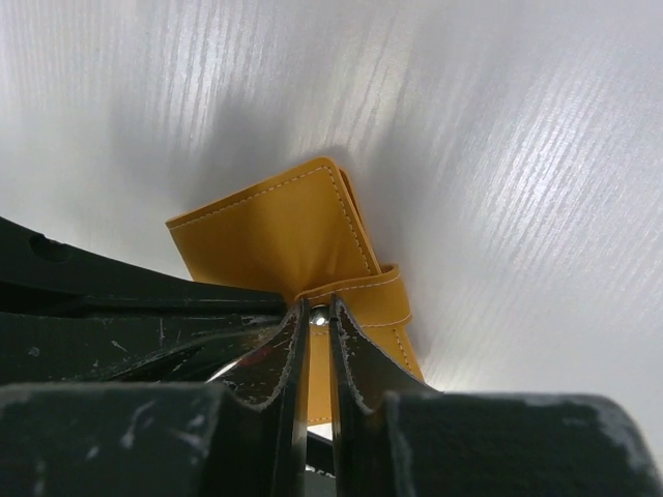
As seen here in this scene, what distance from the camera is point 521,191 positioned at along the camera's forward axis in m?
0.131

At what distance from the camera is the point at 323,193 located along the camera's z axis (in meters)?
0.136

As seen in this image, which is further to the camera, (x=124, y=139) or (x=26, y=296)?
(x=124, y=139)

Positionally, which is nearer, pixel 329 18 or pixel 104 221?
pixel 329 18

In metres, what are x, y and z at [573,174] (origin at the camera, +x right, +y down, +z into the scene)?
(0.076, -0.024, 0.126)

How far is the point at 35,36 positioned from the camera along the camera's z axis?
5.91 inches

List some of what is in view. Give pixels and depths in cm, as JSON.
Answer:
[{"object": "card holder", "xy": [268, 239], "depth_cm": 14.5}]

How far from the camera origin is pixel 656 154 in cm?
11.8

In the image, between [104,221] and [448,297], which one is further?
[104,221]

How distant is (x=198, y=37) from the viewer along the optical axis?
0.137 m

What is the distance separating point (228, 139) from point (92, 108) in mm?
58

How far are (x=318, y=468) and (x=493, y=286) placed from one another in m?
0.133

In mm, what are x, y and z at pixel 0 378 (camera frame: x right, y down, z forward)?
(-60, 23, 73)

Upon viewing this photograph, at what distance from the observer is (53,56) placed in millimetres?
151

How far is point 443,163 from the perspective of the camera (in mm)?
133

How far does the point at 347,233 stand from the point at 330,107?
4.3 centimetres

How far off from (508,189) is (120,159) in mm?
147

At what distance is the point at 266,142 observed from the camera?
145 mm
